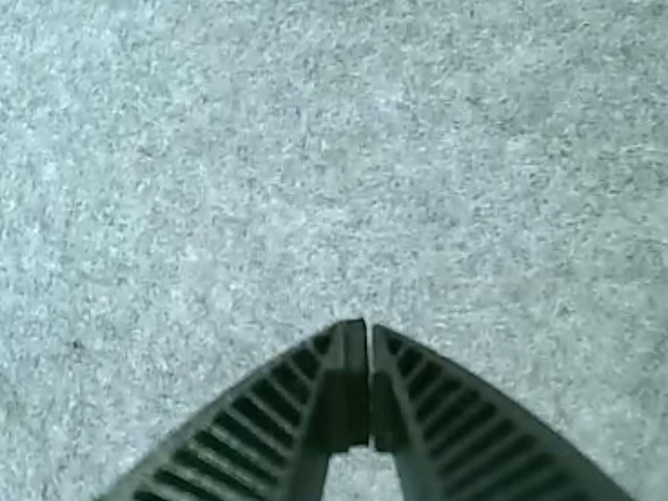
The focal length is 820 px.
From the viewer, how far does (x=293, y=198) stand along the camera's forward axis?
0.290 m

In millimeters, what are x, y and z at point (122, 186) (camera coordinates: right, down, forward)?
(-84, -26, 337)

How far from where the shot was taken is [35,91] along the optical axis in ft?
1.238

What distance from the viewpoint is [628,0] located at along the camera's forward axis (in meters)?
0.234

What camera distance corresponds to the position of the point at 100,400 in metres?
0.324

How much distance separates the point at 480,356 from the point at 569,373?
27 mm

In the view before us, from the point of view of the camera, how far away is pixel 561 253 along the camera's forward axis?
234mm

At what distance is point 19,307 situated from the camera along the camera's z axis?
0.359 m

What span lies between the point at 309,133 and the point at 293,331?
7.0 cm

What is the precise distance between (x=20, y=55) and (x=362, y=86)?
0.618 ft

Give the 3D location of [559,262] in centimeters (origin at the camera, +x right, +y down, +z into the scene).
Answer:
(6.6, 0.4, 23.4)

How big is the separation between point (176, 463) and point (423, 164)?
17.6 centimetres

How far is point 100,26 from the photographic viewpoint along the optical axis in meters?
0.361

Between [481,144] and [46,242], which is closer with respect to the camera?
[481,144]

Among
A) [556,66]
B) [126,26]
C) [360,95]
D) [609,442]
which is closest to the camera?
[609,442]

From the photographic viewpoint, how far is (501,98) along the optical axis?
25.2 centimetres

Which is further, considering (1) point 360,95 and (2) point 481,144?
(1) point 360,95

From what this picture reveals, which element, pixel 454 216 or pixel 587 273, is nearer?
pixel 587 273

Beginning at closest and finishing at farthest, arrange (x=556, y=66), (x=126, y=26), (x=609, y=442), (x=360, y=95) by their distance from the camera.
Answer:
(x=609, y=442) → (x=556, y=66) → (x=360, y=95) → (x=126, y=26)

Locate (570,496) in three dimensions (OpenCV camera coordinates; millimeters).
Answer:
(27, 28, 92)

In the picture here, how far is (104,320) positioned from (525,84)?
18.6 centimetres

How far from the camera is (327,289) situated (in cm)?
27.7

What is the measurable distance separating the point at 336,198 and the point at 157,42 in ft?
0.382
